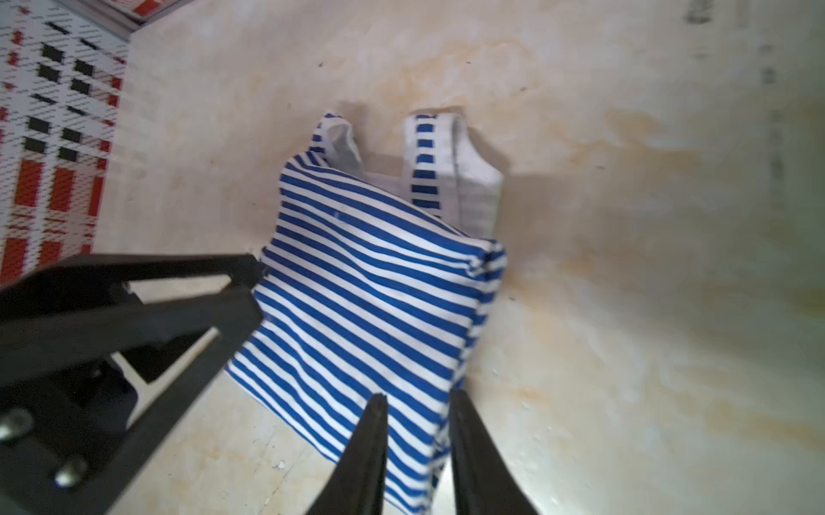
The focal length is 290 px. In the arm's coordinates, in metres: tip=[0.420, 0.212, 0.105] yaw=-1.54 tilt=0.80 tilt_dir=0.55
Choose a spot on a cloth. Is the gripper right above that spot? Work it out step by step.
Cloth: pixel (376, 288)
Spot straight below the gripper: (481, 370)
Error right in the picture ≈ -0.049 m
Error up in the picture ≈ 0.046 m
Picture right, in the arm's axes = (cos(yaw), sin(yaw)) = (cos(-1.54), sin(-1.54)) = (0.031, -1.000)
Picture up, in the arm's axes = (-sin(yaw), cos(yaw)) = (1.000, 0.031)
Move = error right × picture right + error up × picture up = -0.049 × (0.031, -1.000) + 0.046 × (1.000, 0.031) = (0.044, 0.050) m
Goal = tip + move = (0.420, 0.212) + (0.044, 0.050) = (0.464, 0.262) m
Distance to move = √(0.044² + 0.050²) = 0.067 m
Lined up (within 0.02 m)? 0.067 ≥ 0.02, so no
